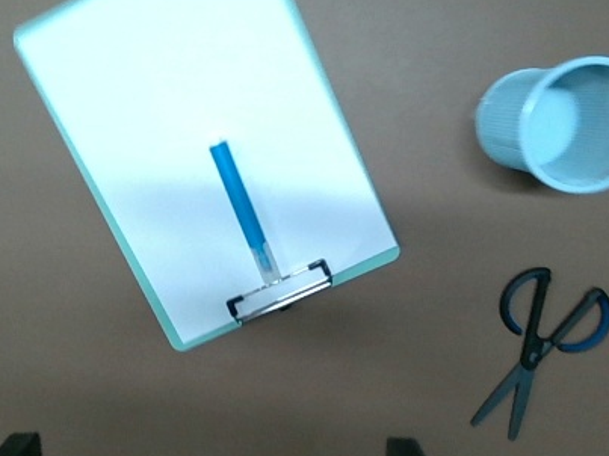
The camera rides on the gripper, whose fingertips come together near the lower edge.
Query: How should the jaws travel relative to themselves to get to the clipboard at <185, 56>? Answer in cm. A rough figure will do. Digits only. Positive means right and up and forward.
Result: [-5, 17, 34]
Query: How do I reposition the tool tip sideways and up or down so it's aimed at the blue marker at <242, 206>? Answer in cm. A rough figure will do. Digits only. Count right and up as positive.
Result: [0, 5]
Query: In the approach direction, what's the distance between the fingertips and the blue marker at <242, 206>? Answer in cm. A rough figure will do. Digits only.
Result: 34
